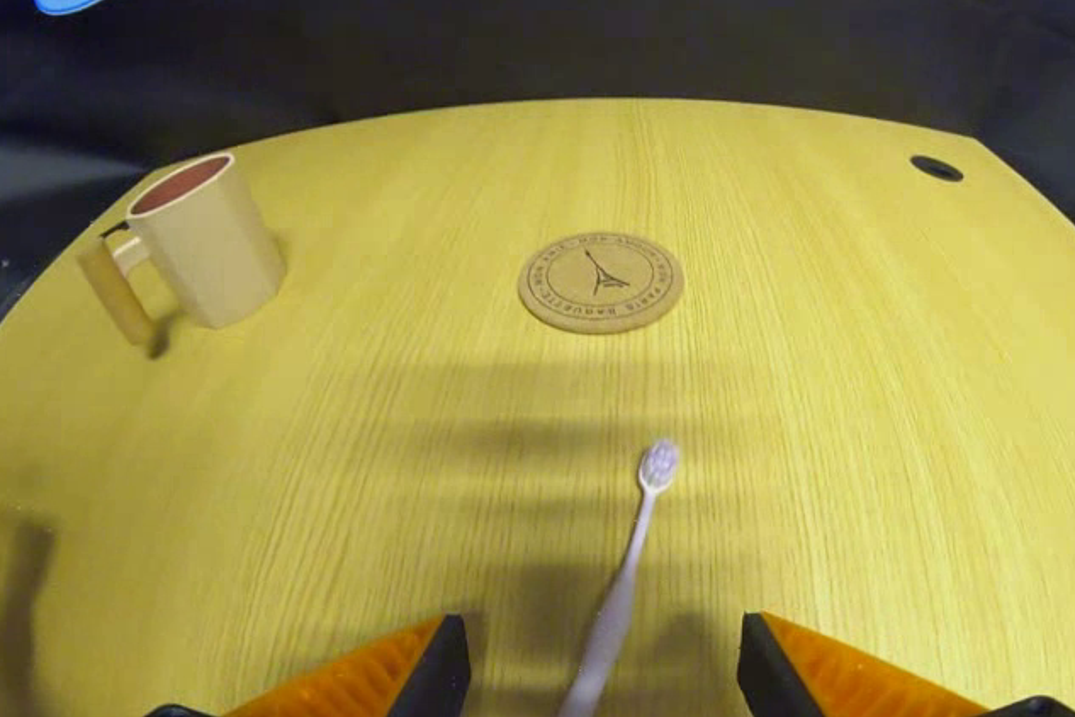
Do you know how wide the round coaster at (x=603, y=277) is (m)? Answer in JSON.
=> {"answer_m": 0.095}
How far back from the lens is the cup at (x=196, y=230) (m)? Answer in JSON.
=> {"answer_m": 0.241}
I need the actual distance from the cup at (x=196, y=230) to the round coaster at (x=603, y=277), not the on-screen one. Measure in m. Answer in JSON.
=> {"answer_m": 0.247}
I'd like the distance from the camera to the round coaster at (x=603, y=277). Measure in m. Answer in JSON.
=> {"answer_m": 0.316}
